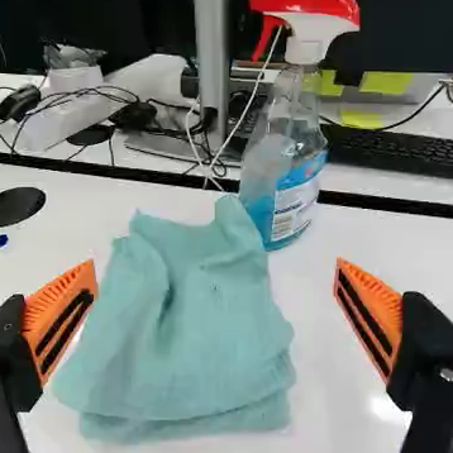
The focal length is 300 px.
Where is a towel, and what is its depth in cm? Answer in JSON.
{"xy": [173, 329], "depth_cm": 26.2}
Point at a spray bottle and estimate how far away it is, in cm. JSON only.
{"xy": [282, 165], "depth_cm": 30.4}
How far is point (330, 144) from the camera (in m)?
0.506
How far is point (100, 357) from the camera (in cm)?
24.0
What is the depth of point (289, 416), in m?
0.237
